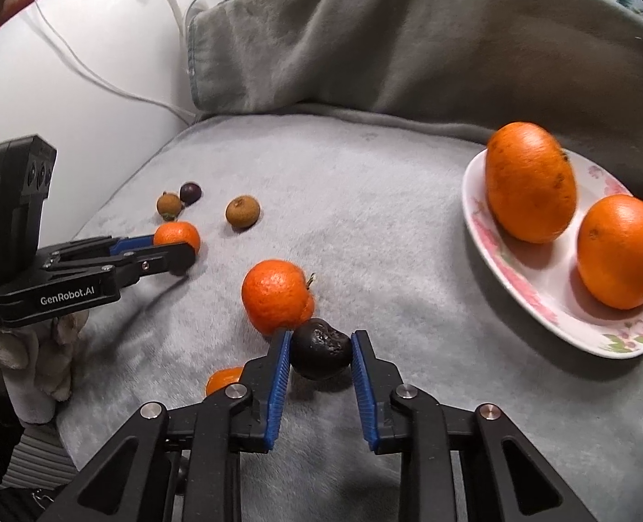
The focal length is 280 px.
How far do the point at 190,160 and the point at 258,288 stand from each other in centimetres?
28.0

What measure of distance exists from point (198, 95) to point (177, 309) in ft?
1.137

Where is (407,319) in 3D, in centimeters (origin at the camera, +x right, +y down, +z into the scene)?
(4.4, 3.0, 13.9)

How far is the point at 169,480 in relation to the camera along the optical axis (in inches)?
2.00

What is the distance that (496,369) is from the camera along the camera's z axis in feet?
0.358

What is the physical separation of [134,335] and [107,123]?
349 millimetres

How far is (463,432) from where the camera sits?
62 millimetres

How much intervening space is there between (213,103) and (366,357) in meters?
0.430

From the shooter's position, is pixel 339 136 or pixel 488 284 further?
pixel 339 136

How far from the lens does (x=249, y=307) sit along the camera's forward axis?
0.434 feet

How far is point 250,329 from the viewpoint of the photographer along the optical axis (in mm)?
155

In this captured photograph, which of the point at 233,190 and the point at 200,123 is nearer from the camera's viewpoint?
the point at 233,190

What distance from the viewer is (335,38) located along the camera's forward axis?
0.220 m

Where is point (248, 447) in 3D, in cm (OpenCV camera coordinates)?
(-2.0, 5.1, 6.3)

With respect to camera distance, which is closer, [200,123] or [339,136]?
[339,136]

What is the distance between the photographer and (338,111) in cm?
30.4

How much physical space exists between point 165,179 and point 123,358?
24.0 centimetres

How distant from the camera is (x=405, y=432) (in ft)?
0.211

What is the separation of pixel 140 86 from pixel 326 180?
1.210ft

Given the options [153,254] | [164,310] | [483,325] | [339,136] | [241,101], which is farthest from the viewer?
[241,101]

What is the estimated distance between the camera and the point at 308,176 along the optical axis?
23.7 centimetres

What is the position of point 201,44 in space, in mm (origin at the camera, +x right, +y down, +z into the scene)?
(-179, -329, 303)

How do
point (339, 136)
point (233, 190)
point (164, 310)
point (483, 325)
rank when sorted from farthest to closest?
point (339, 136)
point (233, 190)
point (164, 310)
point (483, 325)
